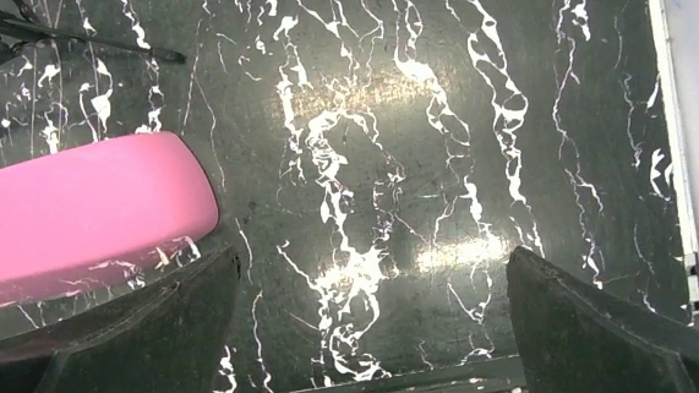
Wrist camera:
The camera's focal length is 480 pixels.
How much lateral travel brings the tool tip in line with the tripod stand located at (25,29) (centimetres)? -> About 24.3 cm left.
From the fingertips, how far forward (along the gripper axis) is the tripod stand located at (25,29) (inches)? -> Around 8.6 in forward.
